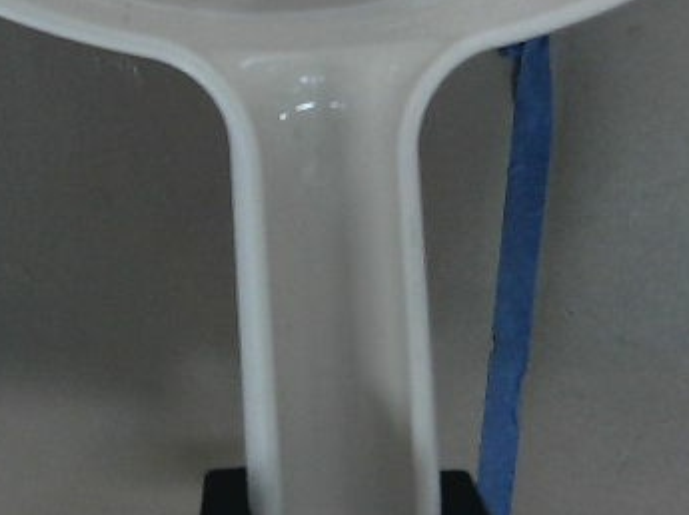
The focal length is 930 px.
- How far is the surface at [626, 480] located from the surface at [30, 284]? A rough figure will do.
- 161 mm
- How far into the scene is the surface at [626, 480], counting from the camera? A rough figure will do.
- 253 mm
- What distance is the surface at [30, 284] from the camera at? A rough figure will do.
- 222 mm
